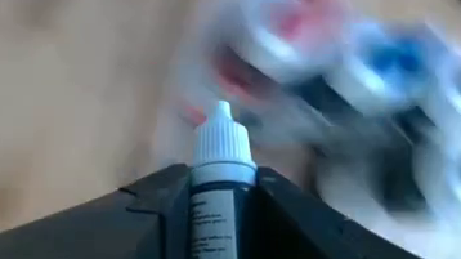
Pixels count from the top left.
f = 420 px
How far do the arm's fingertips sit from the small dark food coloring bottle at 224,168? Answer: 1.6 cm
